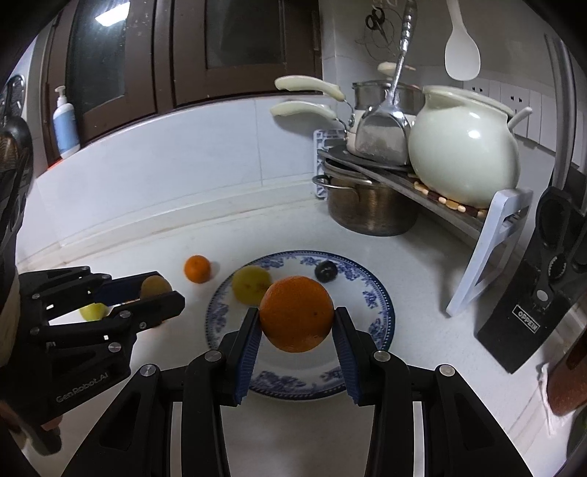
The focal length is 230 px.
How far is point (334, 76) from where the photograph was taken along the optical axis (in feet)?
1.289

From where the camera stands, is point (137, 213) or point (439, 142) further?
point (137, 213)

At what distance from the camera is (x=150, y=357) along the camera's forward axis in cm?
20.1

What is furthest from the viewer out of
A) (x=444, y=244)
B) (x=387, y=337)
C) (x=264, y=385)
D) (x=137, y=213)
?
(x=137, y=213)

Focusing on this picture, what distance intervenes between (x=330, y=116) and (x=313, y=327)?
0.386 meters

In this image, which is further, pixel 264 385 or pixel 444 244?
pixel 444 244

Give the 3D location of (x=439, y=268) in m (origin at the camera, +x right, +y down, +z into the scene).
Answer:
(0.227, 0.026, 0.311)

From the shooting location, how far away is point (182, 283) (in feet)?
1.004

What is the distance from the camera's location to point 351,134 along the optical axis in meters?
0.342

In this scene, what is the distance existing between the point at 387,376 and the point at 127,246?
53.1 centimetres

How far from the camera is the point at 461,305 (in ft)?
0.669

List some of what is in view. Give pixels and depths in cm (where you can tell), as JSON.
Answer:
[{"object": "large round orange", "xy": [296, 314], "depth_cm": 9.7}, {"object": "blue-and-white patterned ceramic plate", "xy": [378, 305], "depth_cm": 24.8}, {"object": "blue-and-white pump bottle", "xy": [66, 127]}]

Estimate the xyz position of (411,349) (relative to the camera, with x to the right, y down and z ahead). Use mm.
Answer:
(124, 106, 208)

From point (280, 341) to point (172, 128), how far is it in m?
0.443

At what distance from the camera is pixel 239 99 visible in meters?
0.376

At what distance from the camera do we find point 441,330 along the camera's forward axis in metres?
0.221

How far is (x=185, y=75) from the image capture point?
33.0 cm

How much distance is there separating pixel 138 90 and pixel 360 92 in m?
0.464
